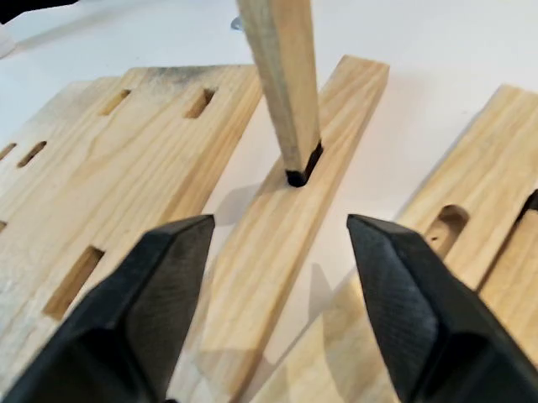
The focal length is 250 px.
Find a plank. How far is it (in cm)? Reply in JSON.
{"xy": [247, 285], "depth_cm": 11.1}
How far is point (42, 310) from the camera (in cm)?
11.7
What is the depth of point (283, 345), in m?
0.105
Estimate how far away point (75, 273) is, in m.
0.127
